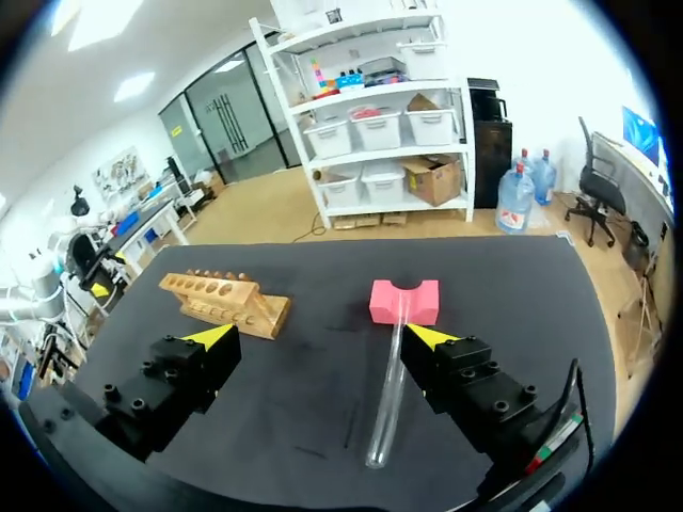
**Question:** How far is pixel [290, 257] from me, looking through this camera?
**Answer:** Approximately 42.7 centimeters.

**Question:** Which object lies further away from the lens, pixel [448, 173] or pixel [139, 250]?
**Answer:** Pixel [139, 250].

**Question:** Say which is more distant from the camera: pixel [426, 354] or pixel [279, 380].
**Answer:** Pixel [279, 380].

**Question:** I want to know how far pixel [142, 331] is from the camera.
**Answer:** Approximately 36.9 centimeters.

